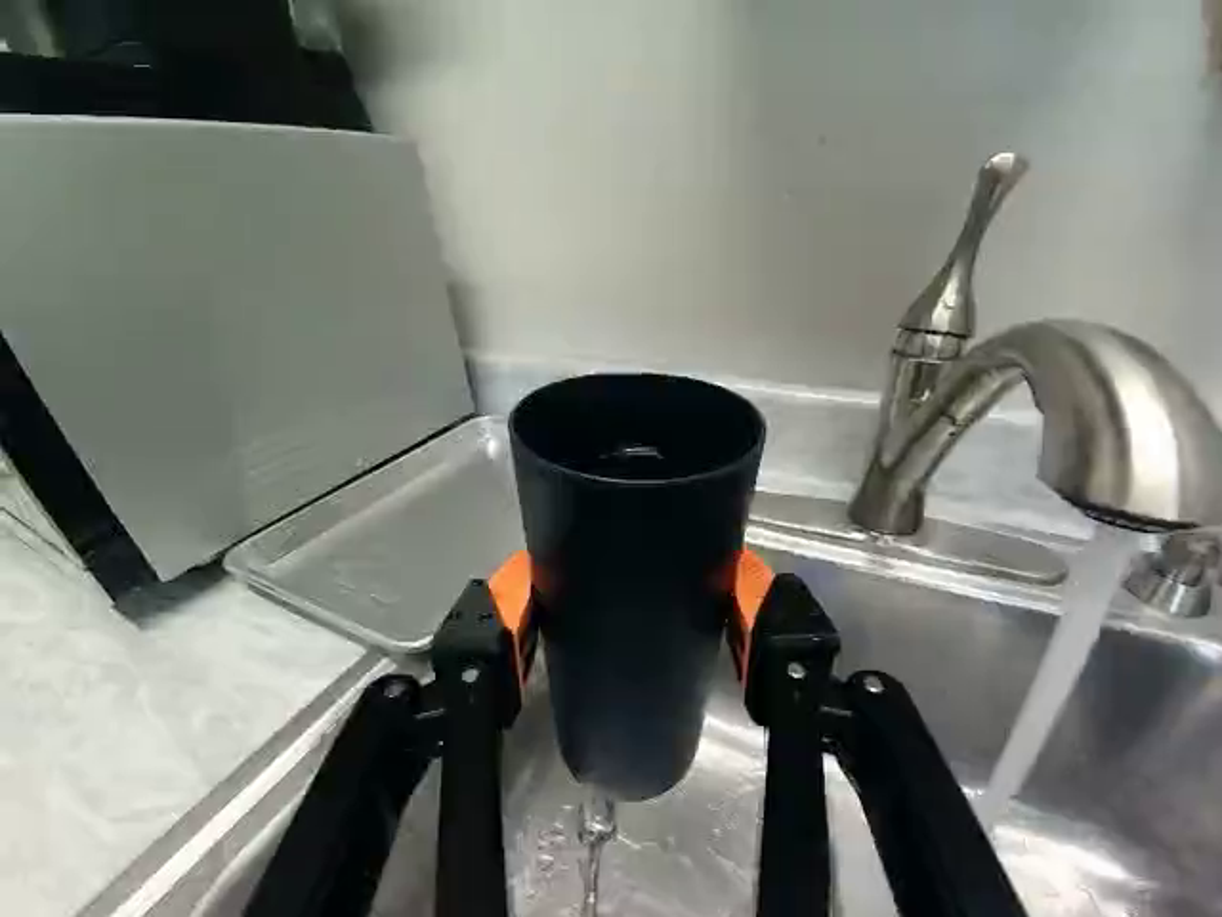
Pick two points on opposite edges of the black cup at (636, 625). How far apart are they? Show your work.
True span: about 16.4 cm
Endpoints: (636, 375), (636, 799)
Span in pixels = 799 - 375 = 424 px
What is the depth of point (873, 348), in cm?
42.4
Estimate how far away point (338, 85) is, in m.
0.403
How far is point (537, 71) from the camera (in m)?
0.428
